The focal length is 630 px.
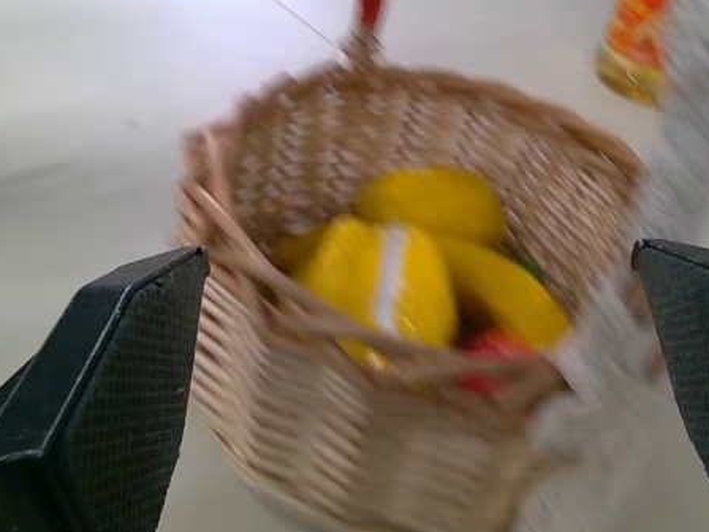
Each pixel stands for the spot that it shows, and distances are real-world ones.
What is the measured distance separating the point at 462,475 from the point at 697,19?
0.124 meters

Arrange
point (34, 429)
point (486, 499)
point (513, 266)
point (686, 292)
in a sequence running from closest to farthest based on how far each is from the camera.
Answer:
1. point (34, 429)
2. point (686, 292)
3. point (486, 499)
4. point (513, 266)

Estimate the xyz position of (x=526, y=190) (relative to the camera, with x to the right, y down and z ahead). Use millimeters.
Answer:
(84, -37, 302)

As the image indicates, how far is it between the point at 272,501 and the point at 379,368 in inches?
3.40

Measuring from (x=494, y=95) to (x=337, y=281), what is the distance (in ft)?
0.399

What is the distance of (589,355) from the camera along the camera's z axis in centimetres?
14.1

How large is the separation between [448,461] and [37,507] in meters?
0.127

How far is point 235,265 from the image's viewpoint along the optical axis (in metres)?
0.175

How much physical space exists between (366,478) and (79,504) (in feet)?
0.431

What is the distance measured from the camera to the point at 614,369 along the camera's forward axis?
138 millimetres

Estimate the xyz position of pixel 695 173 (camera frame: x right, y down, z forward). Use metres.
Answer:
(0.067, -0.018, 0.120)

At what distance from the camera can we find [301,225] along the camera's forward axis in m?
0.301

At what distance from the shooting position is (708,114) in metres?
0.116

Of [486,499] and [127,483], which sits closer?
[127,483]

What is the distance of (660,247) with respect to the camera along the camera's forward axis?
9.8 centimetres

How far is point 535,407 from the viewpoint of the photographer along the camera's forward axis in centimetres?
15.3

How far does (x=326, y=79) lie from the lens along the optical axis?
275 millimetres

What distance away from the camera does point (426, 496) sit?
0.181 metres

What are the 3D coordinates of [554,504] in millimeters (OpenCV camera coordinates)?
(56, 66, 175)

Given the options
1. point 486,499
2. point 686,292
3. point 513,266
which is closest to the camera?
point 686,292

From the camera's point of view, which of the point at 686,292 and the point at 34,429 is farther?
the point at 686,292

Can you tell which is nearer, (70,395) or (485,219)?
(70,395)

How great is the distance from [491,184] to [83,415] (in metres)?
0.267
